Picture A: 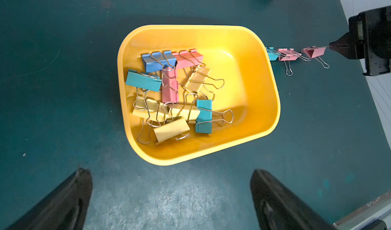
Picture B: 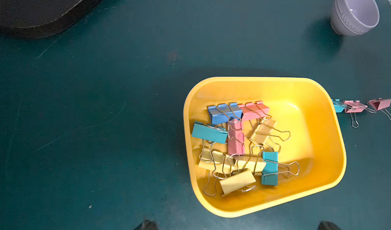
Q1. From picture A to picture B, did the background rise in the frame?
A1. no

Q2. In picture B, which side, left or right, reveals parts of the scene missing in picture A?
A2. left

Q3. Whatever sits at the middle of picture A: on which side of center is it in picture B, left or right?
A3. right

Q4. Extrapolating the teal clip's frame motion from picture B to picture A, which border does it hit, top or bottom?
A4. top

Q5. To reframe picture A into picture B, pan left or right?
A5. left

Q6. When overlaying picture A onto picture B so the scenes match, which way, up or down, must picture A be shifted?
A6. down

